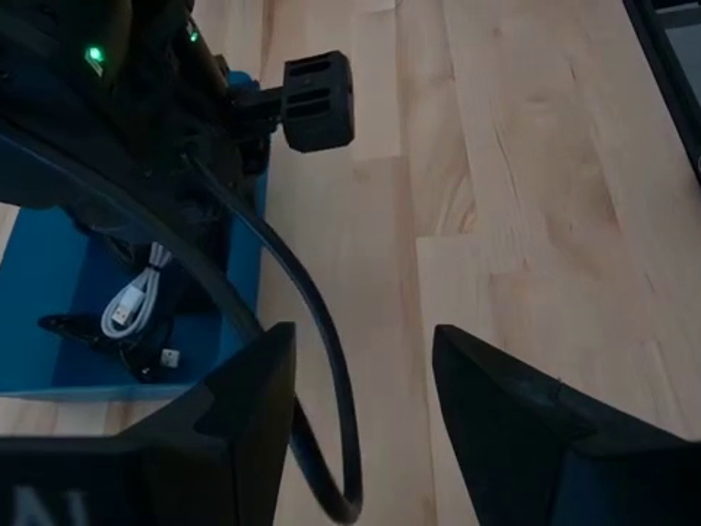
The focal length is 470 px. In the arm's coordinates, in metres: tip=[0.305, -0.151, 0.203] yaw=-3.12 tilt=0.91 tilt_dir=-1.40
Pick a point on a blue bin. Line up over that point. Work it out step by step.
Blue bin: pixel (63, 276)
Spot straight below the gripper: (410, 479)
Offset right in the picture: about -0.275 m
Offset up in the picture: about 0.160 m
Picture right, in the arm's axes = (cos(yaw), sin(yaw)) = (cos(-3.12), sin(-3.12)) = (-1.000, -0.022)
Picture up, in the arm's axes = (-sin(yaw), cos(yaw)) = (0.022, -1.000)
Move = offset right * picture right + offset up * picture up = -0.275 * (-1.000, -0.022) + 0.160 * (0.022, -1.000) = (0.279, -0.154) m
Target = tip + move = (0.305, -0.151) + (0.279, -0.154) = (0.584, -0.305) m
Length of the move = sqrt(0.279^2 + (-0.154)^2) = 0.319 m
Lined up before moving (within 0.02 m)? 0.319 >= 0.02, so no
